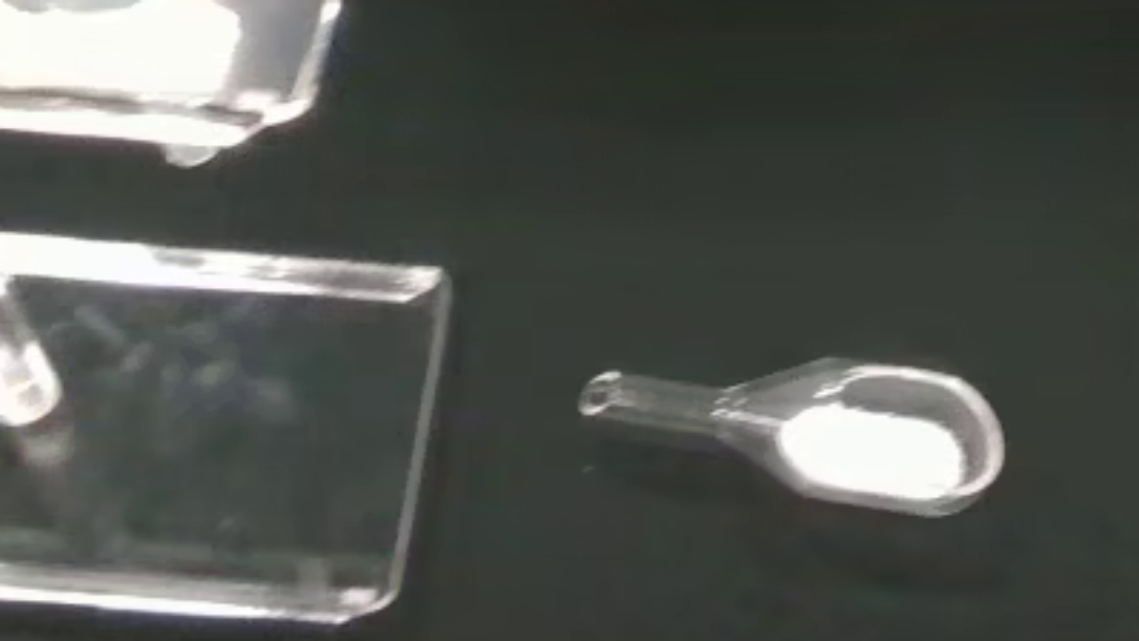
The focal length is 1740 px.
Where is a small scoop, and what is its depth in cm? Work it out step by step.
Location: (834, 436)
Opposite edges: (582, 400), (1002, 452)
Apparent size = sqrt((1002 - 582)**2 + (452 - 400)**2) = 423 px
Physical size ~ 10.9 cm
Depth = focal length * physical size / apparent size = 1740 * 10.9 / 423 = 44.8 cm
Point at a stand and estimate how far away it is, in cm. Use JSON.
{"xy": [115, 442], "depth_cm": 44.1}
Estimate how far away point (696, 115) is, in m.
0.521
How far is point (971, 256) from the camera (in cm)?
49.7
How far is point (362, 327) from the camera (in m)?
0.467
